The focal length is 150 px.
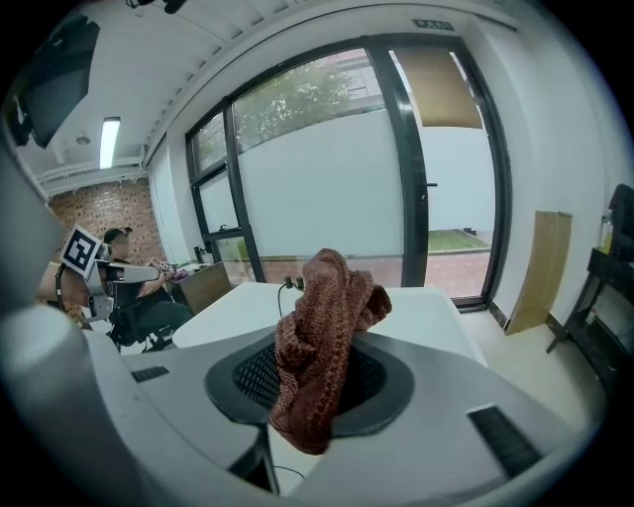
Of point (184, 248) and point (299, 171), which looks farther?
point (184, 248)

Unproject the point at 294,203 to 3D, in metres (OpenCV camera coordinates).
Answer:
(-0.183, -0.433, 1.332)

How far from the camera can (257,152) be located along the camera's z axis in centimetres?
127.7

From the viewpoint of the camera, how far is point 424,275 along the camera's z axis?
111.9 cm

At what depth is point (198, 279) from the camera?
3.374ft

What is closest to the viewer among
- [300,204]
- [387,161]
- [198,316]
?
[198,316]

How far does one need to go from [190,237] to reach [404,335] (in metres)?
2.48

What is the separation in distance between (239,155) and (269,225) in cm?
84.1

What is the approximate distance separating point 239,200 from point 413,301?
1726 mm

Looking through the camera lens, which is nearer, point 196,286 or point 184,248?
point 196,286

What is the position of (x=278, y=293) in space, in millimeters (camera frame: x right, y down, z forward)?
(-246, 297, 992)

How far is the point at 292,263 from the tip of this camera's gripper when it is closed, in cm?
146.7

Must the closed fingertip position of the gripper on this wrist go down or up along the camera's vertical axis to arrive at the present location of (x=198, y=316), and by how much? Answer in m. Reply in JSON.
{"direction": "down", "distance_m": 0.351}

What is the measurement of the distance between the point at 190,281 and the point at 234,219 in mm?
863

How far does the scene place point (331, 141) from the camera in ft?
3.49

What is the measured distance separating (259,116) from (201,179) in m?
1.06

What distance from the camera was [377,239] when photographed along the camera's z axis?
1209 millimetres

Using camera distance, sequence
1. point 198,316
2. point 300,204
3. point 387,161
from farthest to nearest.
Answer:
1. point 300,204
2. point 387,161
3. point 198,316

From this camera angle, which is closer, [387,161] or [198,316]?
[198,316]

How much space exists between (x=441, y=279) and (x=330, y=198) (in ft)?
4.24

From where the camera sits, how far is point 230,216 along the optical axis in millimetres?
1586

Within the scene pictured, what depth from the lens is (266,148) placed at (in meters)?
1.24

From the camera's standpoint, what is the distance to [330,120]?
1004 mm

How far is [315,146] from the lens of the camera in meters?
1.11

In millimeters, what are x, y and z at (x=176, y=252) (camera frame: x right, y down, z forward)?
(-2033, 22, 1746)

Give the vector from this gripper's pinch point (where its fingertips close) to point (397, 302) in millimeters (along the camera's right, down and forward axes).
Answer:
(476, 241, 649)

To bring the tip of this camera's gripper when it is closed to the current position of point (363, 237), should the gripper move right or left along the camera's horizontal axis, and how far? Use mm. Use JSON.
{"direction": "right", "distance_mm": 422}
